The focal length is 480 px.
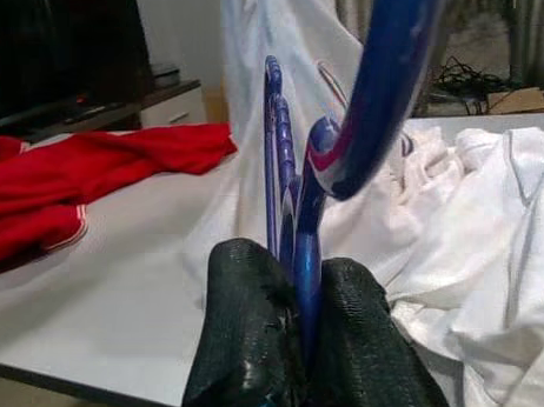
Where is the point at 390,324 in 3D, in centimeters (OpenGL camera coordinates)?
(1.8, -1.8, -7.1)

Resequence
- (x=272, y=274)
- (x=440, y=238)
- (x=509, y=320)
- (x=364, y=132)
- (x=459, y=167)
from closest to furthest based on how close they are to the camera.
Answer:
1. (x=364, y=132)
2. (x=272, y=274)
3. (x=509, y=320)
4. (x=440, y=238)
5. (x=459, y=167)

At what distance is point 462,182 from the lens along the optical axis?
0.344 meters

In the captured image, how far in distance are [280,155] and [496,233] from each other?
21.7 cm

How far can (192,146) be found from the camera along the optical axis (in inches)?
29.70

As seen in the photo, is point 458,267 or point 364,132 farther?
point 458,267

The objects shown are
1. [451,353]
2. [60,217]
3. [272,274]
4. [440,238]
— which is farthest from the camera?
[60,217]

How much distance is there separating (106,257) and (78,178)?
24.7cm

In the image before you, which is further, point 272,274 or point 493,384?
point 493,384

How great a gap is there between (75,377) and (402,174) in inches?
11.80

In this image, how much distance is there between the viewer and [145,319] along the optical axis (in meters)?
0.363

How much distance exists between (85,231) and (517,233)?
1.472 ft

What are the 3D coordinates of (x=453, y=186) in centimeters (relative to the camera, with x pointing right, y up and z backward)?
(13.6, 1.2, -36.3)

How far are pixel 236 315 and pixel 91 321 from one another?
1.115 ft

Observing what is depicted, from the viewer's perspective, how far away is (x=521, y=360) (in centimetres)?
22.5

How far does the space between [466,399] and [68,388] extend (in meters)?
0.247

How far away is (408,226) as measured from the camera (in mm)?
340

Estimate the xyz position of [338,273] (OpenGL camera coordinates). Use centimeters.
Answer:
(1.1, -1.2, -8.0)

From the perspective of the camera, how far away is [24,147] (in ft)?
2.207

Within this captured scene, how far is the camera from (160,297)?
1.279 ft

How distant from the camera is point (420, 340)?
275mm

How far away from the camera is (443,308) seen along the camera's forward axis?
0.926ft

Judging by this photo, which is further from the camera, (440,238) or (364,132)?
(440,238)
